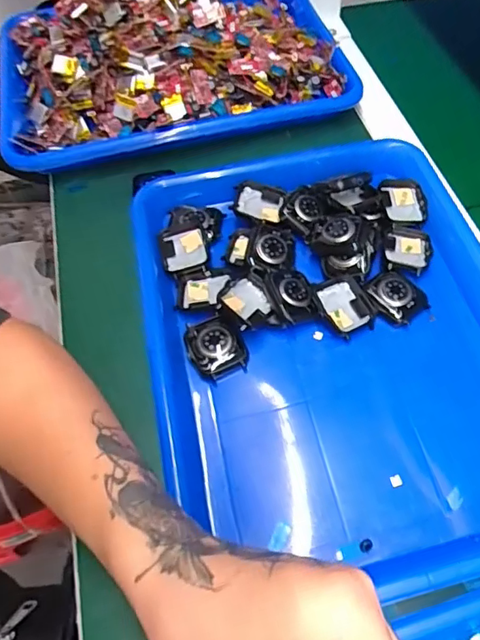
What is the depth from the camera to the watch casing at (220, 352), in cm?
35.8
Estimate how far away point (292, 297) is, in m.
0.364
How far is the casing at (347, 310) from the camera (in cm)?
37.0
